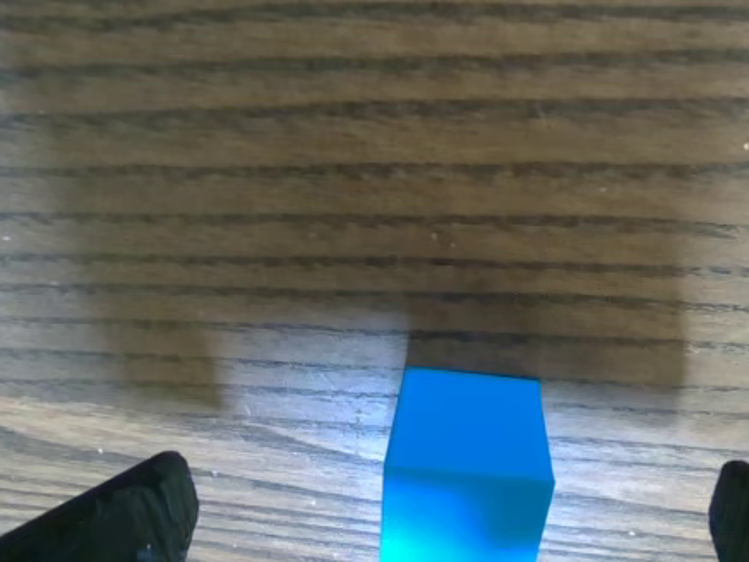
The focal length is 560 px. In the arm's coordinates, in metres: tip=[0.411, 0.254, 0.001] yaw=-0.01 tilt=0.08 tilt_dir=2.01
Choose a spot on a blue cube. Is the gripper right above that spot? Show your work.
Blue cube: pixel (467, 477)
Spot straight below the gripper: (451, 486)
Offset right in the picture ≈ 0.003 m
Offset up in the picture ≈ 0.011 m
Picture right, in the arm's axes = (cos(yaw), sin(yaw)) = (cos(-0.01), sin(-0.01)) = (1.000, -0.010)
Picture up, in the arm's axes = (-sin(yaw), cos(yaw)) = (0.010, 1.000)
Move = offset right * picture right + offset up * picture up = 0.003 * (1.000, -0.010) + 0.011 * (0.010, 1.000) = (0.003, 0.011) m
New position = tip + move = (0.411, 0.254) + (0.003, 0.011) = (0.414, 0.265) m
Length of the move = sqrt(0.003^2 + 0.011^2) = 0.011 m
Lined up (within 0.02 m)? 0.011 < 0.02, so yes
